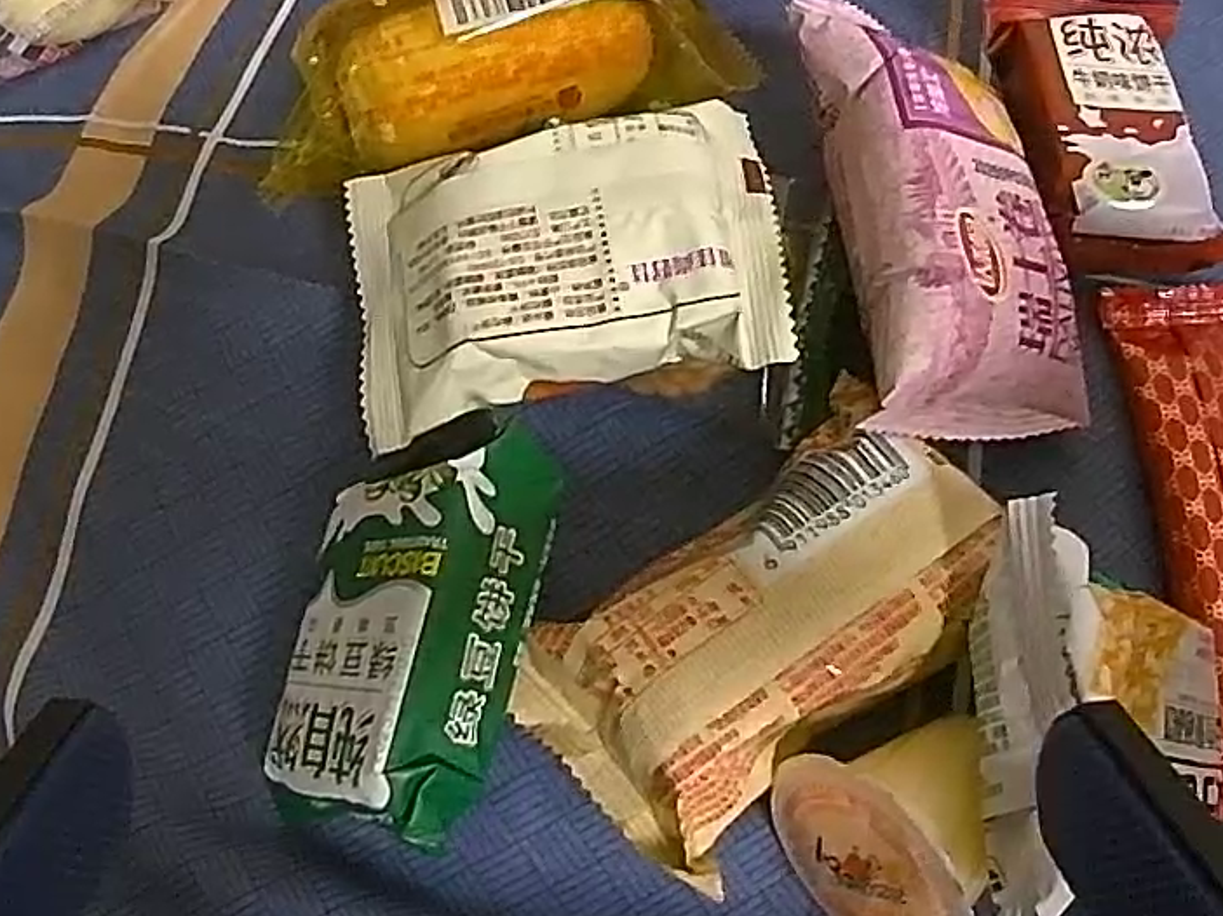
If someone at the camera is told to take the leftmost of the two, which do they pick, the tan wafer pack at 840,585 or the green biscuit pack at 432,561?
a. the tan wafer pack b. the green biscuit pack
-> b
If only the left half of the picture were kept, would the tan wafer pack at 840,585 be cropped out?
a. no b. yes
-> b
